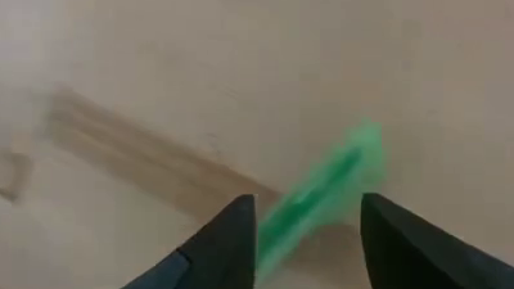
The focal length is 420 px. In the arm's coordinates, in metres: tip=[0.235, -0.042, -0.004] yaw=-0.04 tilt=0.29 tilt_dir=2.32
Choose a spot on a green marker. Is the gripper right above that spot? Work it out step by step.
Green marker: pixel (316, 210)
Where the gripper would land: (319, 210)
Error right in the image ≈ 0.000 m
Error up in the image ≈ 0.000 m
Image right, in the arm's axes = (cos(yaw), sin(yaw)) = (cos(-0.04), sin(-0.04)) = (0.999, -0.040)
Image up, in the arm's axes = (-sin(yaw), cos(yaw)) = (0.040, 0.999)
Move = error right * image right + error up * image up = 0.000 * (0.999, -0.040) + 0.000 * (0.040, 0.999) = (0.000, 0.000) m
Goal = tip + move = (0.235, -0.042) + (0.000, 0.000) = (0.235, -0.042) m
Length of the move = sqrt(0.000^2 + 0.000^2) = 0.000 m
Lined up (within 0.02 m)? 0.000 < 0.02, so yes
